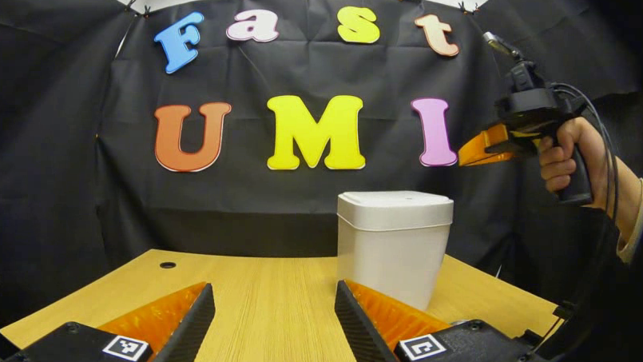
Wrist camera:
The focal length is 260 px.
How far from the camera would you say point [125, 155] is?

723 mm

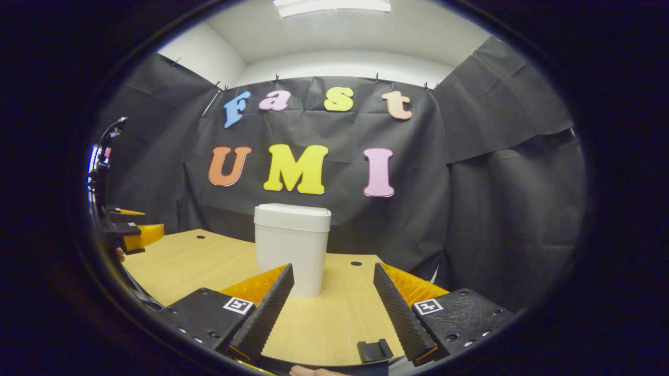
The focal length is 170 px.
How far from the camera would you say the garbage bin @ [292, 248] is?

379 mm

